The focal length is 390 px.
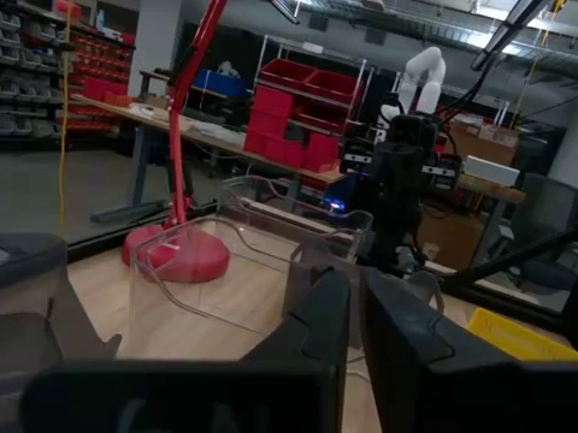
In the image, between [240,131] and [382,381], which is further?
[240,131]

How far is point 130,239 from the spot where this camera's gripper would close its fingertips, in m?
0.506

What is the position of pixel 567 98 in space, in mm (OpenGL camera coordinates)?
(3187, 1358, -4173)

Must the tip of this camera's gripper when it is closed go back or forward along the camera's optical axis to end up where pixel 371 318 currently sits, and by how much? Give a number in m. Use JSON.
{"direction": "back", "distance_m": 0.022}

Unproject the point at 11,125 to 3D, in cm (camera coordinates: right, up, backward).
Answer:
(-250.8, 82.4, -374.4)

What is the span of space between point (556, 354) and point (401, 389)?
57.0 cm

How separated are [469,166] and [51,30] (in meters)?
3.974

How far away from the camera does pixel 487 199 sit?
2.551m

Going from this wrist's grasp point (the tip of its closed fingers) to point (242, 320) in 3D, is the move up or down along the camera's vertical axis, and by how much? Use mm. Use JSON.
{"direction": "down", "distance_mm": 107}

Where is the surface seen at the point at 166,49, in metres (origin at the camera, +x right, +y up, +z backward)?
(-1.491, 2.053, -4.939)

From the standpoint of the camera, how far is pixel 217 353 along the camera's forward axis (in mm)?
410

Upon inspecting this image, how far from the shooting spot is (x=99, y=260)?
1.728ft

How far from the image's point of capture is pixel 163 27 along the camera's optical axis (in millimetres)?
4843

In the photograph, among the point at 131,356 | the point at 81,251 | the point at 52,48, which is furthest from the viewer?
the point at 52,48

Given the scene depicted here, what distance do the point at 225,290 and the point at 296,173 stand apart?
189.6 centimetres

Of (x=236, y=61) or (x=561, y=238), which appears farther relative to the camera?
(x=236, y=61)

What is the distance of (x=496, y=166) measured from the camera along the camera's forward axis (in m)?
2.247

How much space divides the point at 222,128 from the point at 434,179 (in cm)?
239.1

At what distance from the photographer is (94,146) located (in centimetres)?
437.9

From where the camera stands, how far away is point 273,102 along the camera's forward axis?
92.69 inches

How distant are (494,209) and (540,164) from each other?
8.531ft

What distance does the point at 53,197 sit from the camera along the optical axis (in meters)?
3.019

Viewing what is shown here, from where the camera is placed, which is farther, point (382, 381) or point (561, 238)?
point (561, 238)

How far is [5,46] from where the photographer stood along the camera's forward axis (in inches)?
140.75

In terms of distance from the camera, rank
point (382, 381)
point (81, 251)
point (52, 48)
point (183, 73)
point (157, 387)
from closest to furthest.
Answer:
point (157, 387) < point (382, 381) < point (81, 251) < point (183, 73) < point (52, 48)

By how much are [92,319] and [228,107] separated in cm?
364.9

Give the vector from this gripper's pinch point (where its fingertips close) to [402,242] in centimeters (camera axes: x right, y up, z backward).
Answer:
(20.6, -3.1, -64.7)
